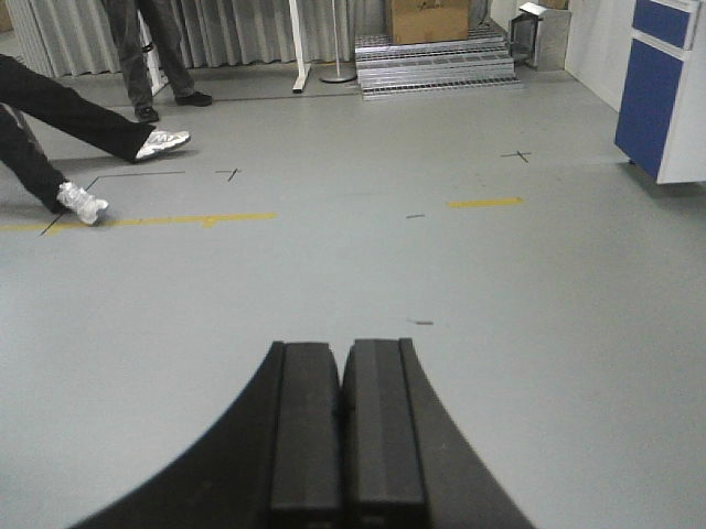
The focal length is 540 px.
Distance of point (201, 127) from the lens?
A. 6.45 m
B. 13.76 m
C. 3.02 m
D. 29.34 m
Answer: C. 3.02 m
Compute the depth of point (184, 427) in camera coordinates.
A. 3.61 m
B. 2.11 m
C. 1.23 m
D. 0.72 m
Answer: C. 1.23 m
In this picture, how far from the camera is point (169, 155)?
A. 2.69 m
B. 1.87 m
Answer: A. 2.69 m
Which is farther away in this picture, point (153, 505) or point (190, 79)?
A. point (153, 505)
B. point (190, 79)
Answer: B. point (190, 79)
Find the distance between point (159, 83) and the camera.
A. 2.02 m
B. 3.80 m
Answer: B. 3.80 m
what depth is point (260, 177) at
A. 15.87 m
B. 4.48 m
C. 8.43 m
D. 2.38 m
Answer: D. 2.38 m
